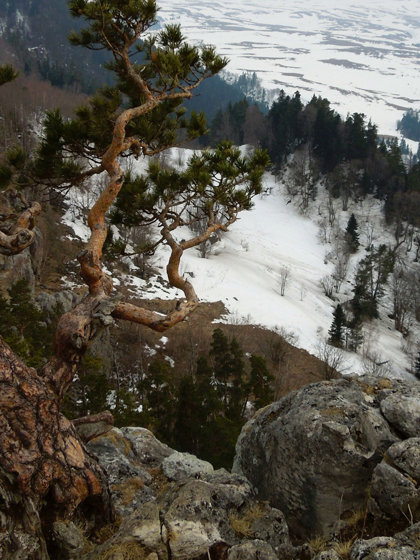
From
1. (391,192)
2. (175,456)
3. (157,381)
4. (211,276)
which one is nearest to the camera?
(175,456)

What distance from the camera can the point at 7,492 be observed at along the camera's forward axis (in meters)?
5.48

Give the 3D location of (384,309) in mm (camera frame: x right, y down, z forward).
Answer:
(22975, 3713, 61535)

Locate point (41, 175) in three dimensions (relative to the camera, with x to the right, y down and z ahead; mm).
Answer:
(-2526, -1613, 7222)

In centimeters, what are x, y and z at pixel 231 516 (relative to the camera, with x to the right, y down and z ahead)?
(29, 284, 629)

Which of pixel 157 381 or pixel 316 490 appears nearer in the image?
pixel 316 490

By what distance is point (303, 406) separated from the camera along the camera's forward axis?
7.96 metres

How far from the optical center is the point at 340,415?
7437 mm

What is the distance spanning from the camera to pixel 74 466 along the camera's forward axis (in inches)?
232

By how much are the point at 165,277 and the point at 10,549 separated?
150ft

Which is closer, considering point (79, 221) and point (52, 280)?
point (52, 280)

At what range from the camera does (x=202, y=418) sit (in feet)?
83.1

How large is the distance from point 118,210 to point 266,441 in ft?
14.7

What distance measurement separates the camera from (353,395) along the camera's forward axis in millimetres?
8190

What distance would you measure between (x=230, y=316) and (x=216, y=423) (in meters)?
22.4

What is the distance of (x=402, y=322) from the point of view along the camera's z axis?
195 ft

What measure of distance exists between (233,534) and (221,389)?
26797 millimetres

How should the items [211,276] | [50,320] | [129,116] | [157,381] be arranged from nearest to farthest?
[129,116] → [157,381] → [50,320] → [211,276]

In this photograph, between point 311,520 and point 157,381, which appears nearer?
point 311,520

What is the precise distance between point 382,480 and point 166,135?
19.3 feet

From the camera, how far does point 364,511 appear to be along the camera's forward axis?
6.69m

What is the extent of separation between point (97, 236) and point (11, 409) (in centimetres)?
238

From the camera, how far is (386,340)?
5526 centimetres
